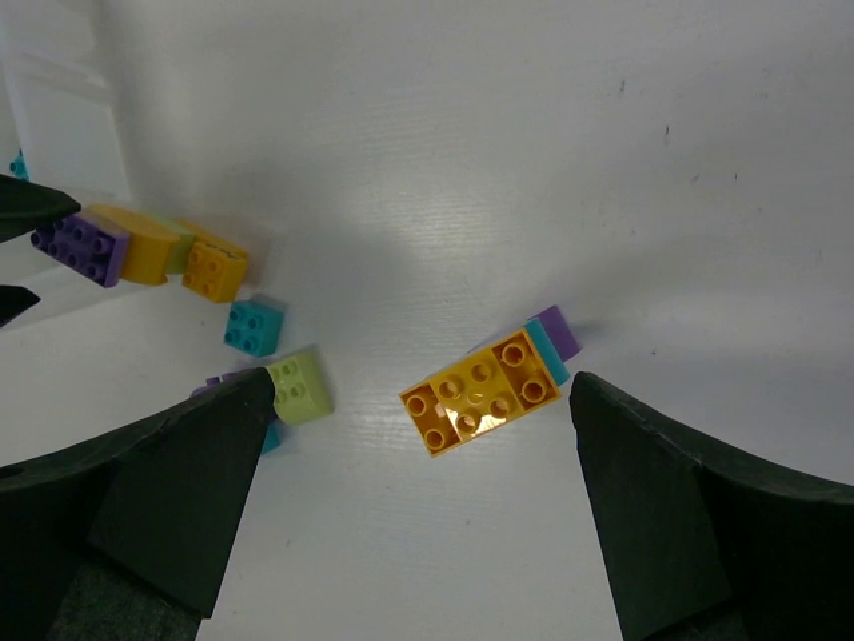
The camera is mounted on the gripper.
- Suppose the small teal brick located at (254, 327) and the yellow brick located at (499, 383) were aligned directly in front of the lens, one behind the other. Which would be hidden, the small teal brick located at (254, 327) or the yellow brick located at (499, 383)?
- the small teal brick
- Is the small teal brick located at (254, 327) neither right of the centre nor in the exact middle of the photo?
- yes
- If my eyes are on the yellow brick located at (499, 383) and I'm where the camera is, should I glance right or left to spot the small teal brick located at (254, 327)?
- left
